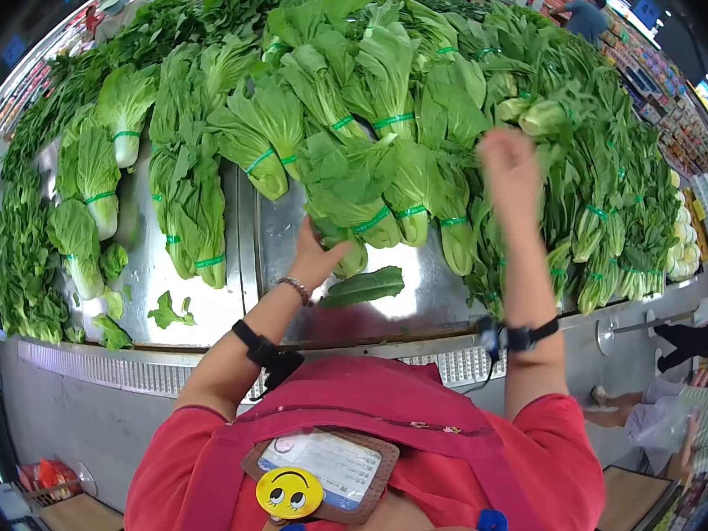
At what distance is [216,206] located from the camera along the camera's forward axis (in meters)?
0.43

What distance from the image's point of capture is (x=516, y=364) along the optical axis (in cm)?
31.4

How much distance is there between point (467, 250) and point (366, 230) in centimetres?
19.7

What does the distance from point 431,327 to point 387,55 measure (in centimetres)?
54.3

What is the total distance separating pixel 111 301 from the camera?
0.50 m

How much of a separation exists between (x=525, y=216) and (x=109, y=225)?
80.5 centimetres

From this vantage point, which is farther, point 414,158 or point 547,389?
point 414,158

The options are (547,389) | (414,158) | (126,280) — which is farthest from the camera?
(126,280)

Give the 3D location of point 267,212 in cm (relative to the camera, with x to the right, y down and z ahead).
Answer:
(-17.4, -11.0, 53.7)

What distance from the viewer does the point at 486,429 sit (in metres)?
0.20

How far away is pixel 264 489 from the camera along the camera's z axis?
128mm

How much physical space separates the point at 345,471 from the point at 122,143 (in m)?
0.76

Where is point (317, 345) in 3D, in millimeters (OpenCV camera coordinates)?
(-73, 158, 533)

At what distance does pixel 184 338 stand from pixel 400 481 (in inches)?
21.42

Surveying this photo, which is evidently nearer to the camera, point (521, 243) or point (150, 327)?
point (521, 243)

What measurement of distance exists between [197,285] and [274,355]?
280mm

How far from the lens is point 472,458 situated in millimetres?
165

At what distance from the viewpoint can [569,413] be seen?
195mm

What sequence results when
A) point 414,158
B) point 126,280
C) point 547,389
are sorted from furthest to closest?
point 126,280
point 414,158
point 547,389

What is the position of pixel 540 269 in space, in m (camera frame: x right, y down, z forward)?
(0.226, 0.002, 0.282)

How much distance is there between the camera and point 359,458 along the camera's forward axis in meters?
0.16

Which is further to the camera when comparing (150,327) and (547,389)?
(150,327)

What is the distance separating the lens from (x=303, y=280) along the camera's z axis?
15.31 inches
